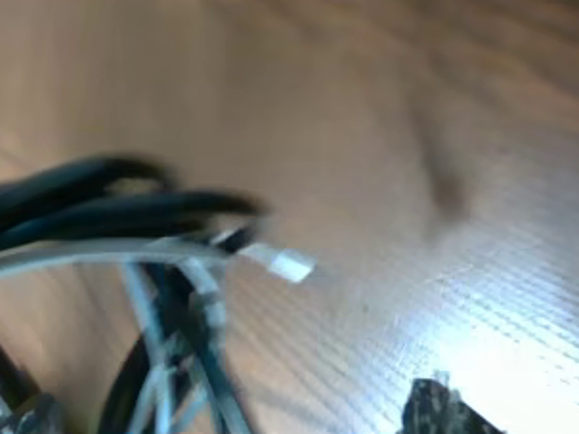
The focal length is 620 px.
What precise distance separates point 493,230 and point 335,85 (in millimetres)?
109

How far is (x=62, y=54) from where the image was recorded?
50.3 centimetres

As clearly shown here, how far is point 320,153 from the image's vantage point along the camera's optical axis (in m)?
0.334

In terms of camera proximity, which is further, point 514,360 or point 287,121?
point 287,121

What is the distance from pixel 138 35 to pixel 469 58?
0.809 feet

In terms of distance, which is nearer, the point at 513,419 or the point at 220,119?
the point at 513,419

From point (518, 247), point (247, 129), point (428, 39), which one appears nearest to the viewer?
point (518, 247)

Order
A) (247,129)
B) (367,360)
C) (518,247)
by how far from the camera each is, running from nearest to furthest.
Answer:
(518,247) < (367,360) < (247,129)

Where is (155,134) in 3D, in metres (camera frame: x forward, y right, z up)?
(0.424, -0.093, 0.057)

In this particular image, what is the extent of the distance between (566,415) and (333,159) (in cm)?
15.6

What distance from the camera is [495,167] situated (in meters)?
0.276

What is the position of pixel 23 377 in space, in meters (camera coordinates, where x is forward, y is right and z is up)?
(0.578, -0.259, -0.157)

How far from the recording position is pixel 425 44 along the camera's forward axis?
29.4cm

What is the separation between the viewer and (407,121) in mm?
301

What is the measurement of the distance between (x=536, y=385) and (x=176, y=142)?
257 mm

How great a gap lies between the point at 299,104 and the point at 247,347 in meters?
0.147

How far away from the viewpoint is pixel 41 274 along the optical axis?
1.788 feet

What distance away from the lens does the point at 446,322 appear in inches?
11.52

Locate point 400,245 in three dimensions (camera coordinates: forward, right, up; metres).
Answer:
(0.306, 0.052, -0.014)

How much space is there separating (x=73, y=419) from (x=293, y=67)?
0.363m

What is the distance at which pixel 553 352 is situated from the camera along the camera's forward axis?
0.263 meters

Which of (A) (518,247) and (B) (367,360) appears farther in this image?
(B) (367,360)

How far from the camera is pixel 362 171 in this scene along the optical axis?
1.043 ft
